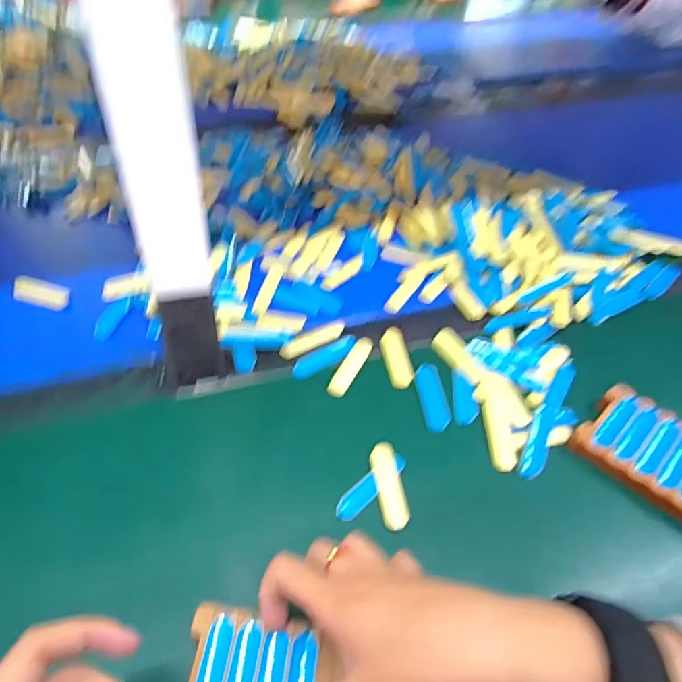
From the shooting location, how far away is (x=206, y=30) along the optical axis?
1.08 metres

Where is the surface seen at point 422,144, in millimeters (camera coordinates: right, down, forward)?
(103, -251, 704)

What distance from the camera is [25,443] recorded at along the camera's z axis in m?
0.35

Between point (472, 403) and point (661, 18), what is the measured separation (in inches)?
32.37

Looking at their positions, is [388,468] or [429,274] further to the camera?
[429,274]

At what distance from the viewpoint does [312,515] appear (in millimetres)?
396

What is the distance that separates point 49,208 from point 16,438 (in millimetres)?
384

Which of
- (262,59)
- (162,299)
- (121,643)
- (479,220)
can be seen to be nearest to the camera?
(121,643)

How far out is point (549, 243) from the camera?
0.56 metres

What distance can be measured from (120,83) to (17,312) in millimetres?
299

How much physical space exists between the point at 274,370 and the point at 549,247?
0.33m

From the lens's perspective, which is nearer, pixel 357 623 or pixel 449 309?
pixel 357 623

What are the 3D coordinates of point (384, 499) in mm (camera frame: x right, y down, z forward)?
(30, 112, 330)

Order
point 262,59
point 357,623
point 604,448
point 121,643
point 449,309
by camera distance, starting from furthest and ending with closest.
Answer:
point 262,59
point 449,309
point 604,448
point 357,623
point 121,643

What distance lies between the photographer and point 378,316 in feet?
1.56

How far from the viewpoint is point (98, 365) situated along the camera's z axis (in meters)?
0.40

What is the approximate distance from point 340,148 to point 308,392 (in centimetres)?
33.7

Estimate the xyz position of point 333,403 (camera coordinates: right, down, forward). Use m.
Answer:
(-0.008, 0.056, 0.413)

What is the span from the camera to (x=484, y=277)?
20.45 inches

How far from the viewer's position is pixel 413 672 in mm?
185

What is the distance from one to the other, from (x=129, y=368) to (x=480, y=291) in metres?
0.34

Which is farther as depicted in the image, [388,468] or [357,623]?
[388,468]

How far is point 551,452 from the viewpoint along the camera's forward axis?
36.8 centimetres
